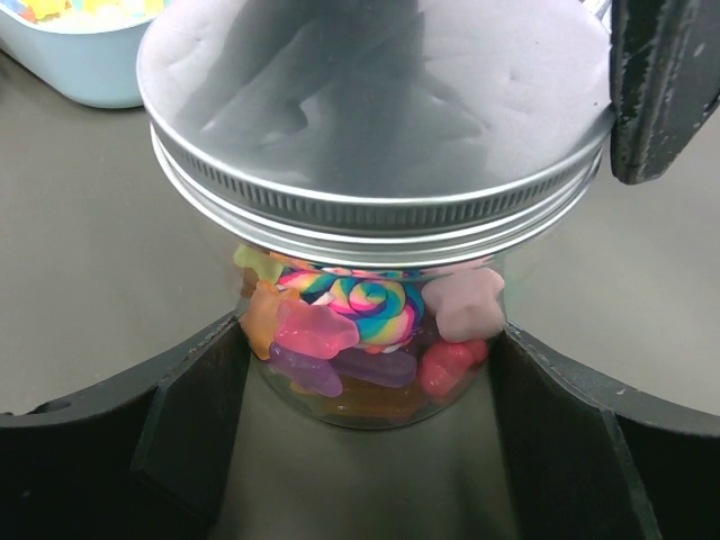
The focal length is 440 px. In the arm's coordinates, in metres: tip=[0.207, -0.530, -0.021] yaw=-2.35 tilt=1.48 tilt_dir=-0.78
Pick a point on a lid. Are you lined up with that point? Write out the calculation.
Lid: at (388, 134)
Where the gripper would land if it went straight down: (368, 327)
Error right in the picture ≈ 0.002 m
Error up in the picture ≈ -0.009 m, after correcting for the viewing angle (in raw pixels, the point is above the landing spot)
Picture right, in the arm's axes = (cos(yaw), sin(yaw)) = (cos(-2.35), sin(-2.35)) = (-0.703, -0.711)
Picture up, in the arm's axes = (-sin(yaw), cos(yaw)) = (0.711, -0.703)
Move = error right · picture right + error up · picture up = 0.002 · (-0.703, -0.711) + (-0.009) · (0.711, -0.703) = (-0.008, 0.005) m
Goal = tip + move = (0.207, -0.530) + (-0.008, 0.005) = (0.199, -0.525) m
Length of the move = √((-0.008)² + 0.005²) = 0.009 m
Lined up (within 0.02 m)? 0.009 < 0.02, so yes
